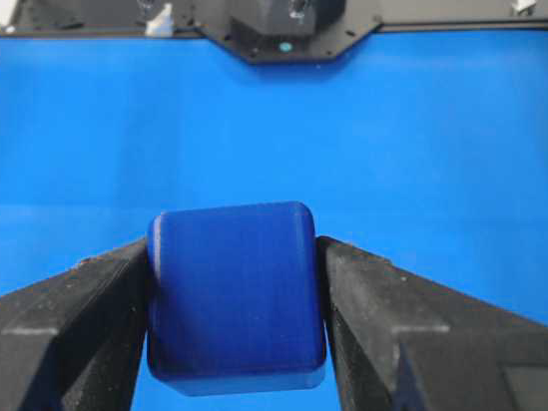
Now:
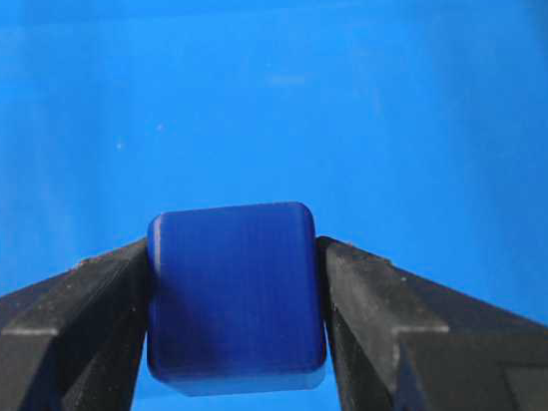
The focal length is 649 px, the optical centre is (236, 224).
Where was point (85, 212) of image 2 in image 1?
hidden
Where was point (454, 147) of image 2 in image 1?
hidden
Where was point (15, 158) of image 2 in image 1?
hidden
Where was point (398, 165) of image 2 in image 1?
hidden
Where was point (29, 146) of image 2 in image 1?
hidden
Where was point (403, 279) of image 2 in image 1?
on the gripper
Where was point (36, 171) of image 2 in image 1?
hidden
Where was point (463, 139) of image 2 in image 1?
hidden
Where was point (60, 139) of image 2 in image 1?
hidden
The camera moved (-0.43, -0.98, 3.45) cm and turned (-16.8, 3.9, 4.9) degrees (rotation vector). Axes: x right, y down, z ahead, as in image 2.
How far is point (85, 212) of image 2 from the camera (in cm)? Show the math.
Match in image 1: hidden, so can't triangulate
Estimated depth: about 44.9 cm
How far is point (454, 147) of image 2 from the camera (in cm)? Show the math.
Match in image 1: hidden, so can't triangulate
Estimated depth: about 47.6 cm
